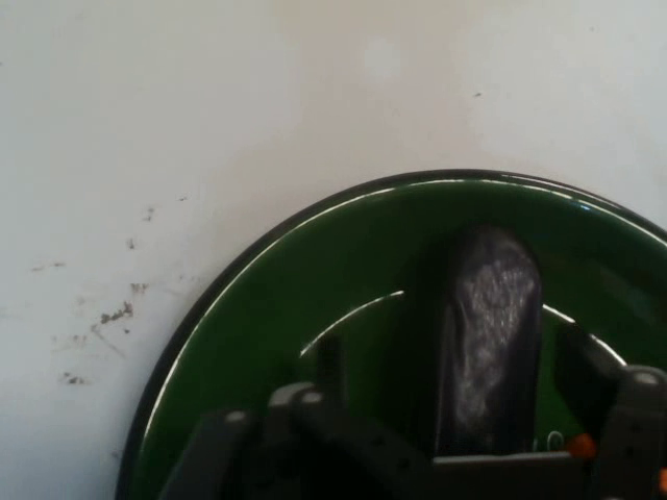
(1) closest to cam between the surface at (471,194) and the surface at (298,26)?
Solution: surface at (471,194)
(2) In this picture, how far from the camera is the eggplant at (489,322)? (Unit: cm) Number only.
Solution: 19.9
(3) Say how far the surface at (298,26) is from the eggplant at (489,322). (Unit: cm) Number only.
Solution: 15.7
